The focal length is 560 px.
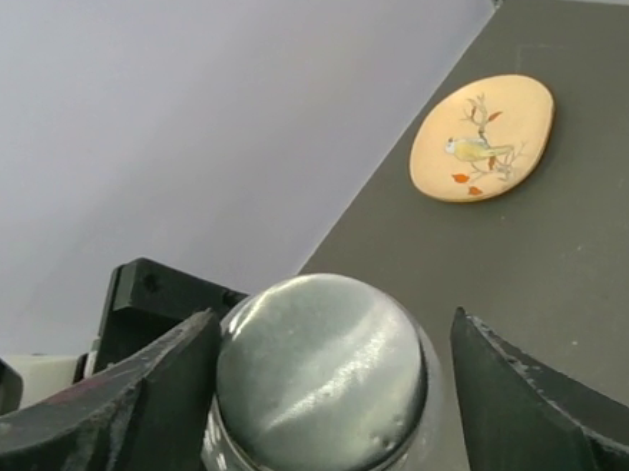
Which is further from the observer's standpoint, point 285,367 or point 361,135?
point 361,135

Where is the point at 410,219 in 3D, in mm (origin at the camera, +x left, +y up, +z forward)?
(-132, 21, 761)

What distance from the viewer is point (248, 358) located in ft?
0.484

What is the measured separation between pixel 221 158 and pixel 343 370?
2.149 feet

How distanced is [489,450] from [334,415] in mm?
43

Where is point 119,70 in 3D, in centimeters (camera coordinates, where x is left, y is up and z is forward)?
(22.5, 19.1, 66.8)

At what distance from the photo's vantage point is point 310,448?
0.452 ft

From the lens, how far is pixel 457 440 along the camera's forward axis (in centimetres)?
56.8

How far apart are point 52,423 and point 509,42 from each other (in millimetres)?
856

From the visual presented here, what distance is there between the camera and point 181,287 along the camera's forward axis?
230mm

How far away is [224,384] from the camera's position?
144 mm

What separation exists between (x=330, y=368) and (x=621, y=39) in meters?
0.719

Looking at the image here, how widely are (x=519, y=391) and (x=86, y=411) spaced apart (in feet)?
0.223

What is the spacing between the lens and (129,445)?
87mm

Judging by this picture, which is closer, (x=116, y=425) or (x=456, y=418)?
(x=116, y=425)

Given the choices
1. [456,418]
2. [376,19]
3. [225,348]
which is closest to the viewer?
[225,348]

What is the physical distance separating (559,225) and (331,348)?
0.539 metres

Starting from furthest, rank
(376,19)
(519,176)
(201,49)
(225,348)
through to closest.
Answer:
1. (376,19)
2. (201,49)
3. (519,176)
4. (225,348)

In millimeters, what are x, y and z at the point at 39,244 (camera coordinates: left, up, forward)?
(329, -11, 693)

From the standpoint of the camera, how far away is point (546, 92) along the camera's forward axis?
68.5cm

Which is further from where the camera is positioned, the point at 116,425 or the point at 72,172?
the point at 72,172

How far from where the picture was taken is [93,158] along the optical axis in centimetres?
68.9

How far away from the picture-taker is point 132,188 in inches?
28.56
